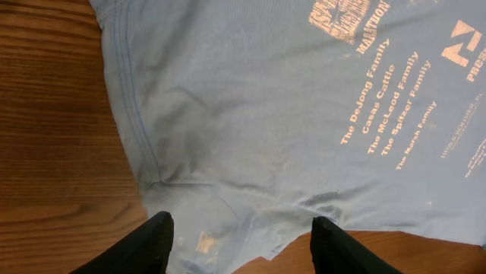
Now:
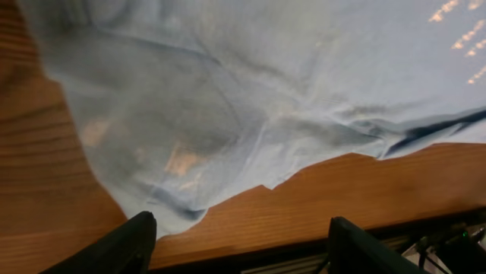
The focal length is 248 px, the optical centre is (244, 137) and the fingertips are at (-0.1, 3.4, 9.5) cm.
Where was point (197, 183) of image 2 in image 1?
[216, 258]
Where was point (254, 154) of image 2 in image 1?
[249, 236]
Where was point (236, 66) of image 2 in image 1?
[229, 187]
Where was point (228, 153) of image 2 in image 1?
[232, 236]
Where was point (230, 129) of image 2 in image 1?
[232, 221]
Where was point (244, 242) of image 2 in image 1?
out of view
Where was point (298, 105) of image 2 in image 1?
[272, 202]
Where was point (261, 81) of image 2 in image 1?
[246, 192]
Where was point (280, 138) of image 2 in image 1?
[265, 224]
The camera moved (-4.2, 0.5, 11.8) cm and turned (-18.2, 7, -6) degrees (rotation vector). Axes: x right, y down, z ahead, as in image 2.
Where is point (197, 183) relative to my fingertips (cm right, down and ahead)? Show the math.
In image 1: (216, 258)
Lens distortion: small
Without the rotation = (216, 258) rotated by (18.2, -7, 6) degrees = (181, 168)
Parallax in x = 181 - 197 = -16 px
Pixels from centre = 181 - 244 = -63 px
Depth = (focal length * move right - pixels from centre * move ahead) / parallax = (248 * (-4.2) - (-63) * 11.8) / (-16) = (-1041.6 - (-743.4)) / (-16) = -298.2 / (-16) = 18.6 cm
Right of the camera = (x - centre x) * depth / focal length = (197 - 244) * 18.6 / 248 = -3.5 cm
Down from the camera = (y - centre y) * depth / focal length = (183 - 137) * 18.6 / 248 = 3.5 cm
From the fingertips = (right, down, depth) - fingertips = (-3.5, 3.5, 18.6) - (-0.1, 3.4, 9.5) = (-3.4, 0.1, 9.1) cm
Would closing now pinch that exact spot? no
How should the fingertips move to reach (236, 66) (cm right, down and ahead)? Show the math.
In image 1: (229, 187)
Lens distortion: small
Without the rotation = (229, 187) rotated by (18.2, -7, 6) degrees = (197, 104)
Parallax in x = 197 - 236 = -39 px
Pixels from centre = 197 - 244 = -47 px
Depth = (focal length * move right - pixels from centre * move ahead) / parallax = (248 * (-4.2) - (-47) * 11.8) / (-39) = (-1041.6 - (-554.6)) / (-39) = -487 / (-39) = 12.5 cm
Right of the camera = (x - centre x) * depth / focal length = (236 - 244) * 12.5 / 248 = -0.4 cm
Down from the camera = (y - centre y) * depth / focal length = (66 - 137) * 12.5 / 248 = -3.6 cm
From the fingertips = (right, down, depth) - fingertips = (-0.4, -3.6, 12.5) - (-0.1, 3.4, 9.5) = (-0.3, -7.0, 3.0) cm
Would closing now pinch that exact spot? no
